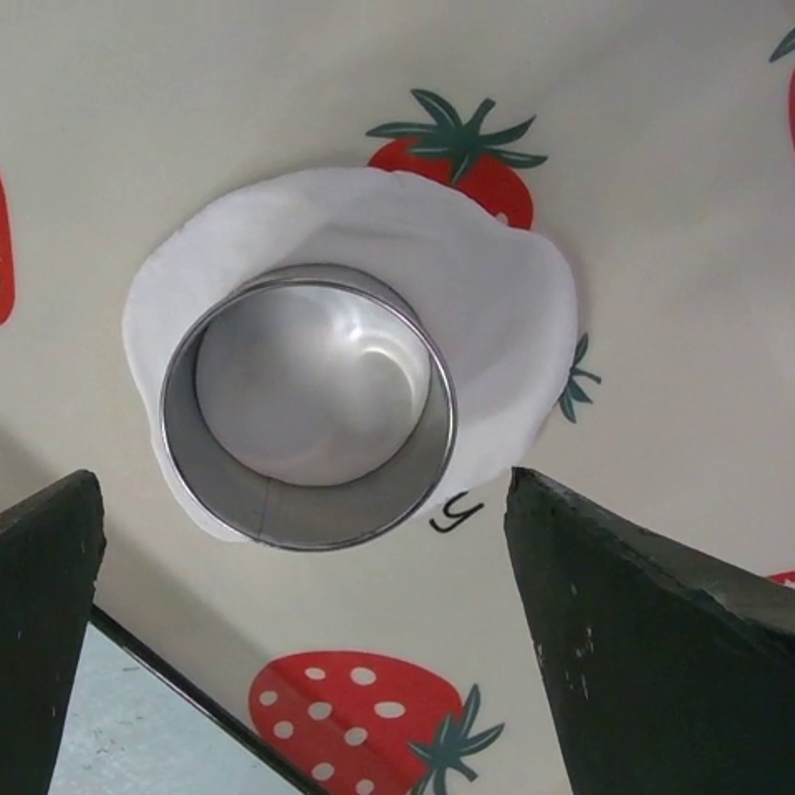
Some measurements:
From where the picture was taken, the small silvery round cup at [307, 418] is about 20.5 centimetres away.
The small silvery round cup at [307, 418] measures 7.7 centimetres across.
